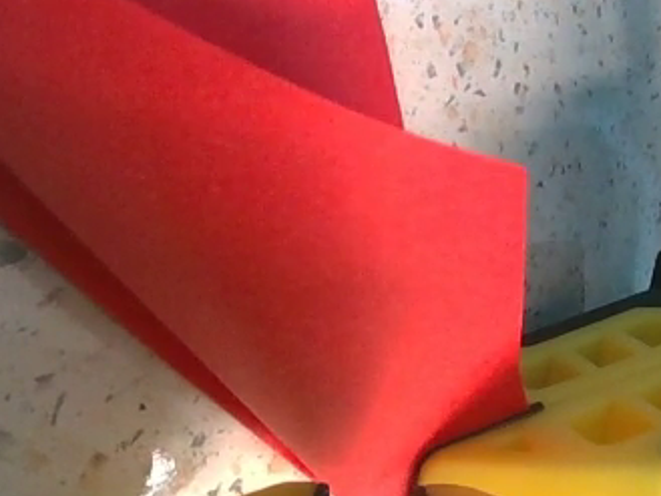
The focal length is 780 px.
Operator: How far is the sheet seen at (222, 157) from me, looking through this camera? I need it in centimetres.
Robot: 8.0cm
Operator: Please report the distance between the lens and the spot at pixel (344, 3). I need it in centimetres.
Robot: 10.8cm
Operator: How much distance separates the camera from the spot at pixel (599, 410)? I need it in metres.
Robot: 0.119m
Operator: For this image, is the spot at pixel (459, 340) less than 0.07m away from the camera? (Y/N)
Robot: N
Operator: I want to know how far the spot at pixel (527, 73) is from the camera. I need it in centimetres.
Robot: 15.1cm
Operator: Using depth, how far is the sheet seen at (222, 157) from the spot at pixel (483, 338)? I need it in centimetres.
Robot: 4.9cm
